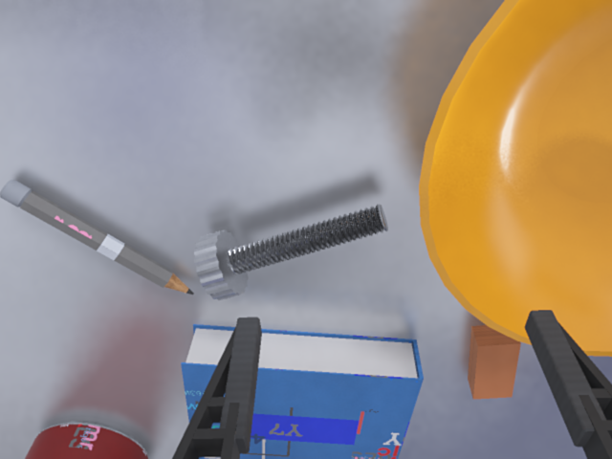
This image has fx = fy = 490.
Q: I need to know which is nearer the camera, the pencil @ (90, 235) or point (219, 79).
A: Point (219, 79)
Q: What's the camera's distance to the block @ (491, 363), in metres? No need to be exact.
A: About 0.24 metres
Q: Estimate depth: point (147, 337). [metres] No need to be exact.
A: About 0.26 metres
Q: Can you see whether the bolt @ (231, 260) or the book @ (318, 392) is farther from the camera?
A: The book
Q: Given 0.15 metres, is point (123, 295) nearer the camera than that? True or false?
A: False
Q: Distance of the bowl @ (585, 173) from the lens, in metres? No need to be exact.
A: About 0.19 metres
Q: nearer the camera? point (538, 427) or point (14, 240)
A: Point (14, 240)
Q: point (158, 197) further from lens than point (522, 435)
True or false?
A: False
